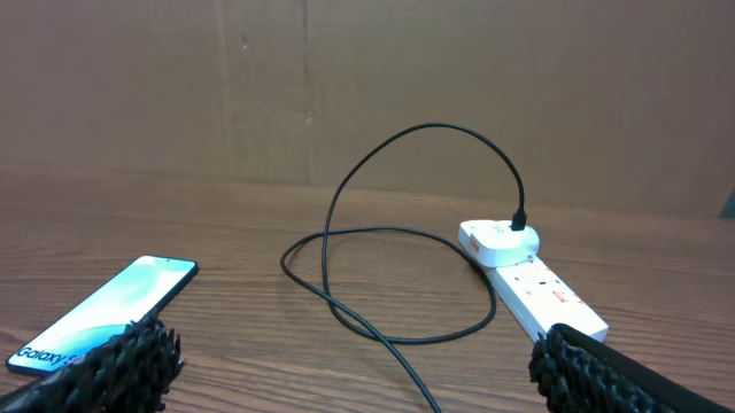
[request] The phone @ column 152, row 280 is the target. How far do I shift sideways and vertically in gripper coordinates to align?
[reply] Shift 224 millimetres left and 162 millimetres down.
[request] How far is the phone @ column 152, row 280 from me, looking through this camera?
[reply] Around 388 millimetres.
